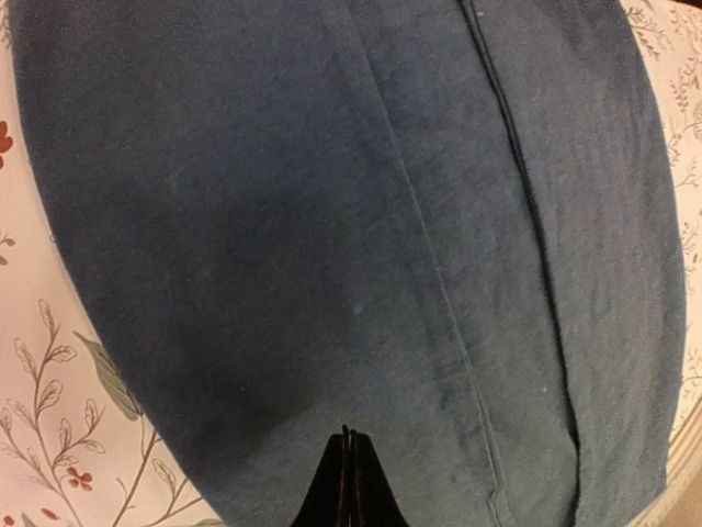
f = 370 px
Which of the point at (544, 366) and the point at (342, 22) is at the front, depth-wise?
The point at (342, 22)
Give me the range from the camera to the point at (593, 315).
5.6 inches
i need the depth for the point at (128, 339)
3.9 inches
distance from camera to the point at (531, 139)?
4.9 inches
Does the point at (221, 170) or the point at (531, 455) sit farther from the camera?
The point at (531, 455)
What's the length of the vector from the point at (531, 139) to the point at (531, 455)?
5.4 inches
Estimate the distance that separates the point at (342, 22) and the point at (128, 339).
4.7 inches
